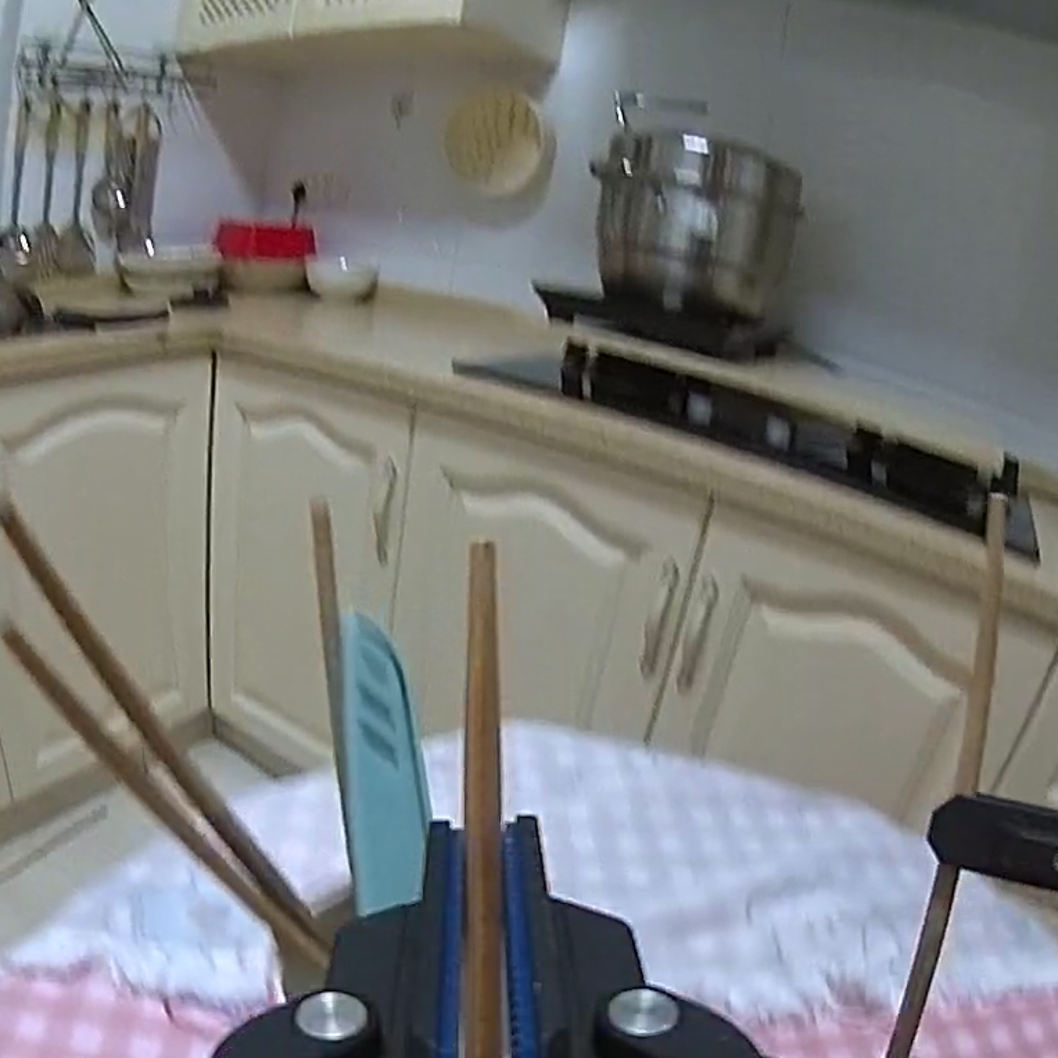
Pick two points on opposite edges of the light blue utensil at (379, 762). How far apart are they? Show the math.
True size ≈ 2.5 cm
Edges: (338, 766), (422, 758)
Apparent size = √((422 - 338)² + (766 - 758)²) = 84 px
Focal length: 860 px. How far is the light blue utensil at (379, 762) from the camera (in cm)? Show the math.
Depth = focal length · true size / apparent size = 860 · 2.5 / 84 = 25.6 cm
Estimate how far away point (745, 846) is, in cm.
44.5
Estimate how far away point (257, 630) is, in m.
1.415
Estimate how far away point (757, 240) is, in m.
1.008
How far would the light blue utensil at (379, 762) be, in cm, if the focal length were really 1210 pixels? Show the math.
Depth = focal length · true size / apparent size = 1210 · 2.5 / 84 = 36.0 cm
